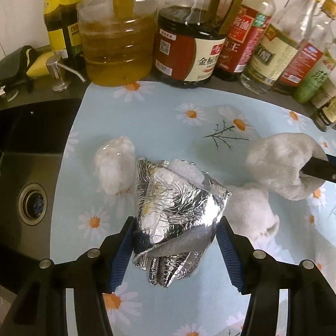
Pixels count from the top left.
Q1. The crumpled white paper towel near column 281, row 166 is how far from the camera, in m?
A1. 0.122 m from the camera.

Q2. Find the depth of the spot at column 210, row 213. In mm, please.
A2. About 101 mm from the camera.

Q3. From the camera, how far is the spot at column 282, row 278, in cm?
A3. I'd estimate 5.5 cm.

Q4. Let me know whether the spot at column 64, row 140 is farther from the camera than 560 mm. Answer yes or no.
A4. no

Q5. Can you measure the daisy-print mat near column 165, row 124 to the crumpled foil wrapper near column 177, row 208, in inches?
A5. Somewhere around 5.9 in.

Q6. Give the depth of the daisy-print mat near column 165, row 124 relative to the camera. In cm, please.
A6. 22.5 cm.

